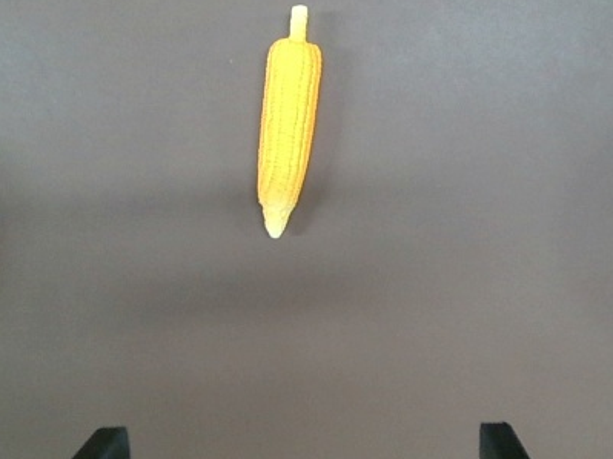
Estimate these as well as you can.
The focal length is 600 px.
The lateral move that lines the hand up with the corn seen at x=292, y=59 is 3.2 cm to the left.
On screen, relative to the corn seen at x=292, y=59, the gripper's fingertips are lower.
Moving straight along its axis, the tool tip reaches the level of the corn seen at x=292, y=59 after 37.3 cm.
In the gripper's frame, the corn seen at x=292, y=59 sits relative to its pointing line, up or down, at 15.4 cm up.
